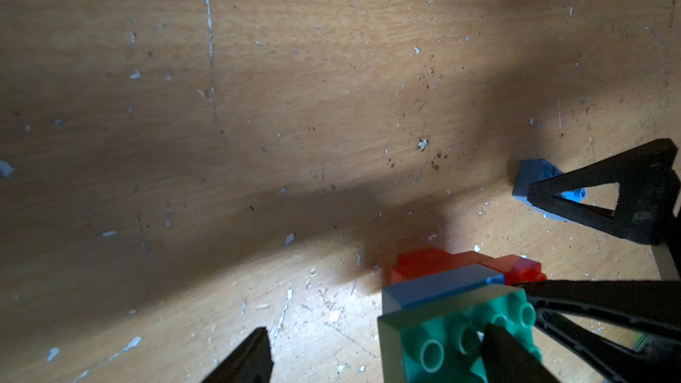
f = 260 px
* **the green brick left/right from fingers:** 2 cm to the right
